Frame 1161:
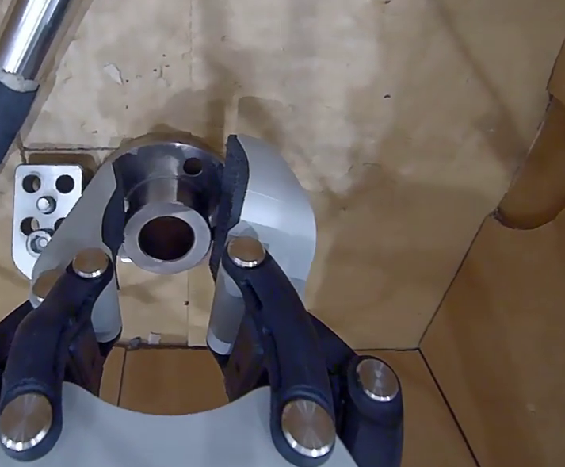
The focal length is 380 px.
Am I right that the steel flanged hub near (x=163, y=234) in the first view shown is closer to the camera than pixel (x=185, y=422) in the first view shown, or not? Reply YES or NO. NO
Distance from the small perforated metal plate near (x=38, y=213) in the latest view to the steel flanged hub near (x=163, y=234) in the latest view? 2.3 inches
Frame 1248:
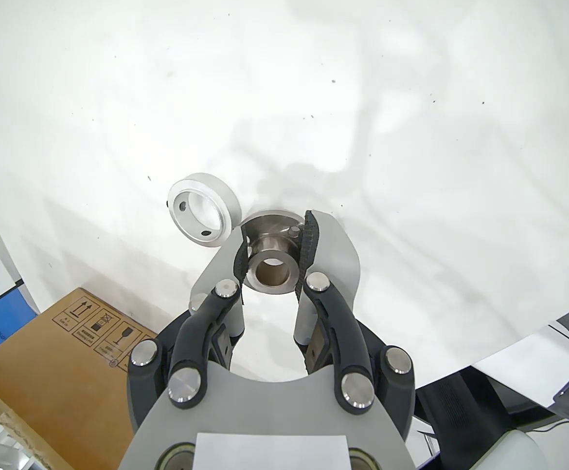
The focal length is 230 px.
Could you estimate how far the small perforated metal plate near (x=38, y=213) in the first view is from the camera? 5.1 inches
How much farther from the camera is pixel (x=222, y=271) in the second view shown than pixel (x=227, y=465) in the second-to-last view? 1.1 inches
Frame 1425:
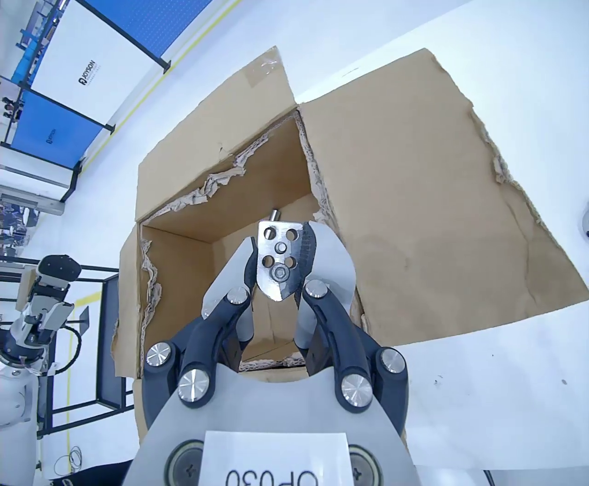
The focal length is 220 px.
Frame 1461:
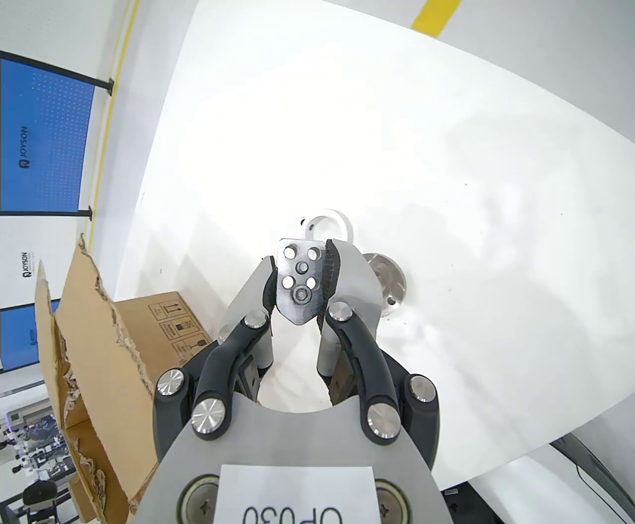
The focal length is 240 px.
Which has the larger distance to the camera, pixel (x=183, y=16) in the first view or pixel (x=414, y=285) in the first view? Pixel (x=414, y=285) in the first view
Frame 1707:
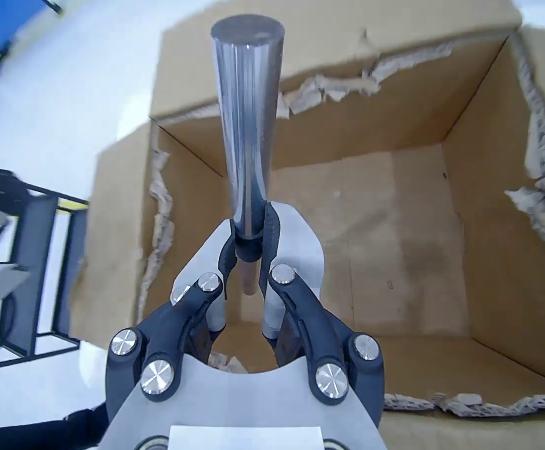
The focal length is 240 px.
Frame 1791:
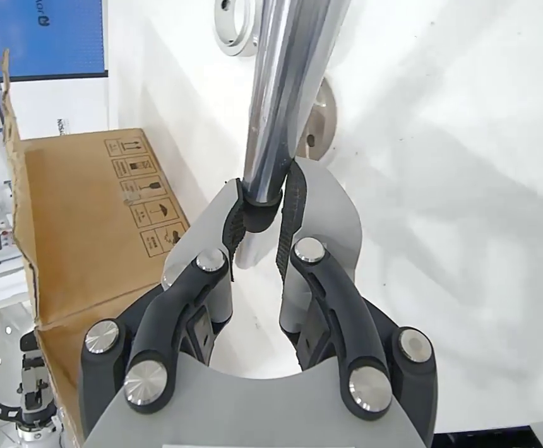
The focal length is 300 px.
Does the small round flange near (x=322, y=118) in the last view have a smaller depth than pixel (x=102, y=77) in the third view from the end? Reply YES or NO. YES
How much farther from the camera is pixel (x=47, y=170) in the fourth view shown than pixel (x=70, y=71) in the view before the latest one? 11.5 inches
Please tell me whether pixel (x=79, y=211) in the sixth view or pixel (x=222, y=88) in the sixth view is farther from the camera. Pixel (x=79, y=211) in the sixth view
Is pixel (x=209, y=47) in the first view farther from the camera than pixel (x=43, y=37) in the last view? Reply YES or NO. NO
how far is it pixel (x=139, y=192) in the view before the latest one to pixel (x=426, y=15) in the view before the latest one 11.1 inches
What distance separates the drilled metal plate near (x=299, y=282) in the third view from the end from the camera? 4.4 inches
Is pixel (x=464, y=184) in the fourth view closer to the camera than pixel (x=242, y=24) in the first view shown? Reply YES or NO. NO
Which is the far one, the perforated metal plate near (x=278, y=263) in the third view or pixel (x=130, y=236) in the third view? Pixel (x=130, y=236) in the third view
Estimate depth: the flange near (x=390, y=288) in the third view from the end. 7.7 inches
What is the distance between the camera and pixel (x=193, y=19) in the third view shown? 83.5 inches
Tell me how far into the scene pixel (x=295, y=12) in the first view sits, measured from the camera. 4.6 inches
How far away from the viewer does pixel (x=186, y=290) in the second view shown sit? 8.8 inches
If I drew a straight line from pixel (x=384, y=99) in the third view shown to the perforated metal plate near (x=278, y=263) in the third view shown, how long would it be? 6.9 inches
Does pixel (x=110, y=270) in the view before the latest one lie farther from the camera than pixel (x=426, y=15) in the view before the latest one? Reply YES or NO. YES
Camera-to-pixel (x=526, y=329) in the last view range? 4.0 inches
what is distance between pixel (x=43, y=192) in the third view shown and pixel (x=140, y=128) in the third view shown 84.0 inches
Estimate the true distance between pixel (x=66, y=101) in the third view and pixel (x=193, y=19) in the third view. 78.9 inches
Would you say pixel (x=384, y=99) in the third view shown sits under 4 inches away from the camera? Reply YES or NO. NO
